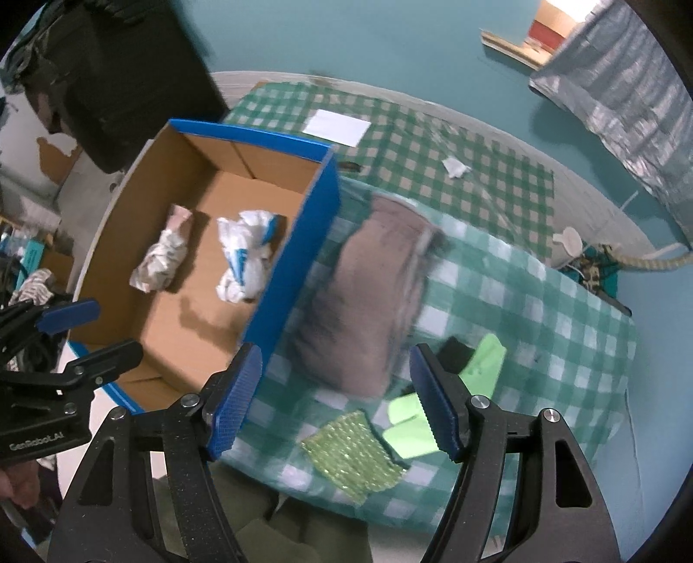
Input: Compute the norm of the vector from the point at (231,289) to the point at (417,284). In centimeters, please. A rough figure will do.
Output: Approx. 20 cm
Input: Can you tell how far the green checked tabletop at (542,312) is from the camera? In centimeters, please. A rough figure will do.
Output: Approx. 27 cm
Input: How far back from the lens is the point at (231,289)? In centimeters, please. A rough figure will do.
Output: Approx. 28 cm
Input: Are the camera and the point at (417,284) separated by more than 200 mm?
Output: Yes
